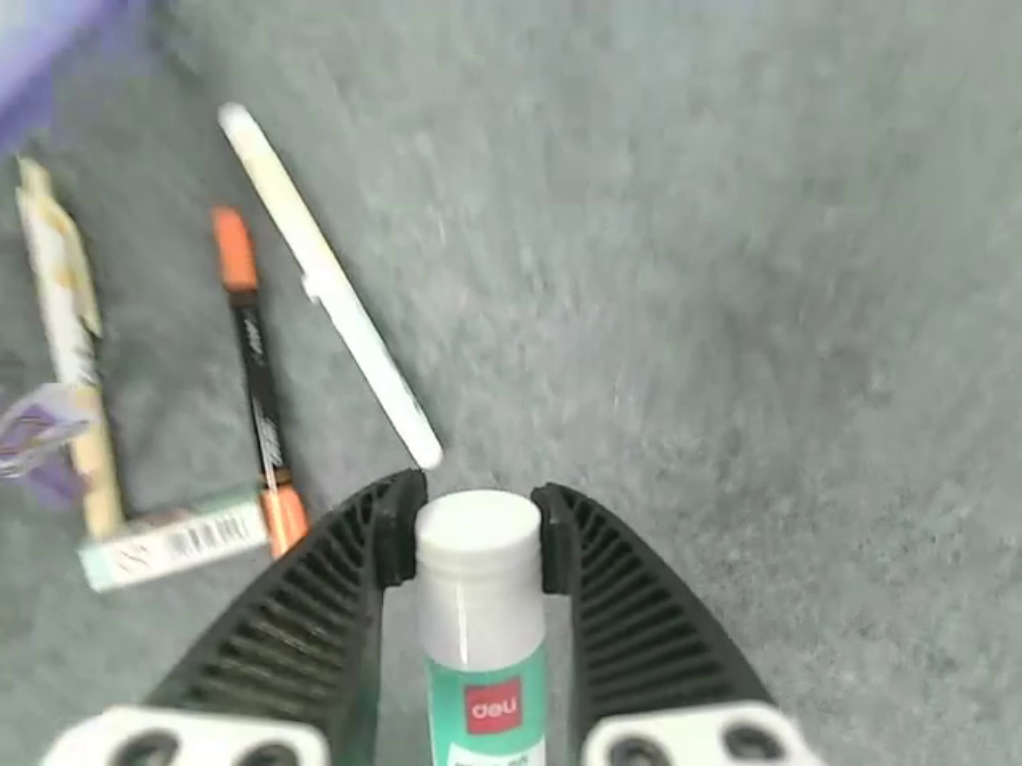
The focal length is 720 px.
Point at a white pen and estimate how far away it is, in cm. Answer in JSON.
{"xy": [328, 288], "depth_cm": 26.6}
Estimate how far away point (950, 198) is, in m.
0.308
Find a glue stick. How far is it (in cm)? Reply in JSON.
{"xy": [481, 624], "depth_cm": 11.6}
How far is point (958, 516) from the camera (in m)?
0.316
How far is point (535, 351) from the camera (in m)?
0.287
